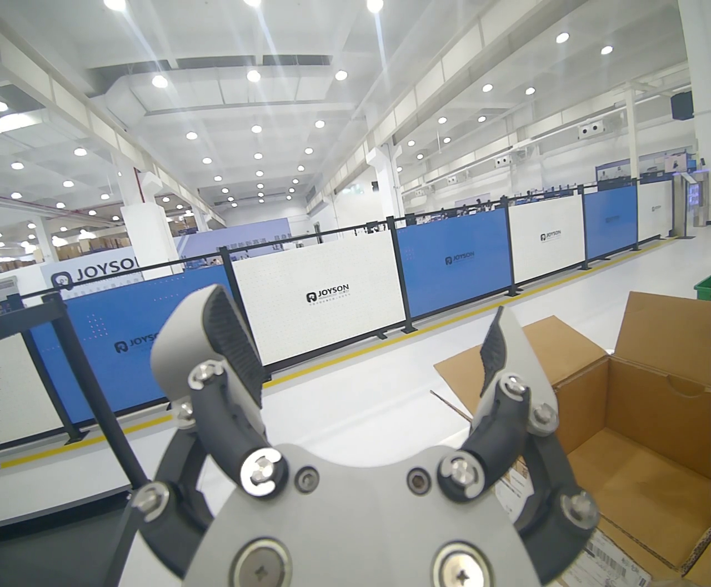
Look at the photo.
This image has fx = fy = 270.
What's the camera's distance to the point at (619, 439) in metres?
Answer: 0.44 m
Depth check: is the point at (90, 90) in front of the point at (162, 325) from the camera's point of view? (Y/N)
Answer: N
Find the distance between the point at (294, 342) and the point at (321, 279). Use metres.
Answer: 0.63 m
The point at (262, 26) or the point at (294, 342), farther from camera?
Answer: the point at (262, 26)
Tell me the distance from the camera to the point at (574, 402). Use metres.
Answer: 0.44 m
